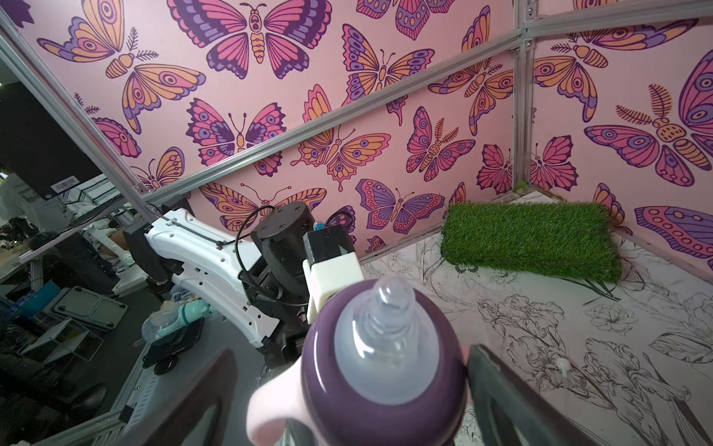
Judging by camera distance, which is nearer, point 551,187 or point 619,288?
point 619,288

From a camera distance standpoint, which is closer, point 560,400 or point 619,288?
point 560,400

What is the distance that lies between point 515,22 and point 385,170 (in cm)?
44.5

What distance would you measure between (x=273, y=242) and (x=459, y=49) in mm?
649

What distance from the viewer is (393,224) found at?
0.820 m

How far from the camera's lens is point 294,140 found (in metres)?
0.614

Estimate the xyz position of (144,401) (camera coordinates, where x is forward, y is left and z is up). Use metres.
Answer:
(0.642, 0.527, -0.438)

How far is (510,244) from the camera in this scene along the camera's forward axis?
57.6cm

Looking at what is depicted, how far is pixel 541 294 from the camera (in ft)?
1.678

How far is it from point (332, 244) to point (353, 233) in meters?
0.642

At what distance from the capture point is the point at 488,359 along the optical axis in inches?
3.30

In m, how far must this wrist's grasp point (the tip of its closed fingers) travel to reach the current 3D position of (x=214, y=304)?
0.428

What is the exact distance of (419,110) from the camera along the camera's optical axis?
66.3 cm

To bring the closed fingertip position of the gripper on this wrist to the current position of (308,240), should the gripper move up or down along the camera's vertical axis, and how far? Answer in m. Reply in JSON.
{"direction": "up", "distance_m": 0.037}

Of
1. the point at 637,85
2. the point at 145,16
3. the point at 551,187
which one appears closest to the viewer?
the point at 637,85

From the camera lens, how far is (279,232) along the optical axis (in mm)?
228

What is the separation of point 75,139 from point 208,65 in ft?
1.076

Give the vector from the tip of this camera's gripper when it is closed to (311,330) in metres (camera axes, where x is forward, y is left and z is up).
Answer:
(0.006, 0.016, 0.009)

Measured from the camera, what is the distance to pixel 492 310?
0.519 meters

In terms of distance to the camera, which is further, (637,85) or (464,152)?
(464,152)

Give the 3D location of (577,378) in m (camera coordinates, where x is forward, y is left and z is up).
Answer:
(0.393, -0.358, -0.235)

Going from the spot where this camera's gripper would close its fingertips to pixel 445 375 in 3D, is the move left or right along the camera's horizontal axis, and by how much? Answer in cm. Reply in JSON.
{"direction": "right", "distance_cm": 3.2}

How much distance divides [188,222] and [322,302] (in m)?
0.299

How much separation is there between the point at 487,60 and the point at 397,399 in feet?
2.548

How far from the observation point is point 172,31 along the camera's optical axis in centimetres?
50.8

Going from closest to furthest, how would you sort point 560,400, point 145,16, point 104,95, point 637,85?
1. point 560,400
2. point 637,85
3. point 145,16
4. point 104,95

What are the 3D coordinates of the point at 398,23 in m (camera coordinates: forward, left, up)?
(0.567, -0.109, 0.412)
